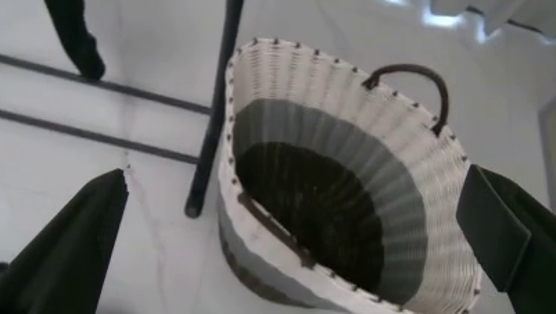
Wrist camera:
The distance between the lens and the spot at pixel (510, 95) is 1.466 m.
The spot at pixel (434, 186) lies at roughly 0.786 m from the camera.
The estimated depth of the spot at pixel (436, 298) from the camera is 0.716 m.
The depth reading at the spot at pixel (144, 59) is 1.189 m.
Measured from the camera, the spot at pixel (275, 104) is 0.870 m away.
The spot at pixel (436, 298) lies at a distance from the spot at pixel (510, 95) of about 0.986 m.
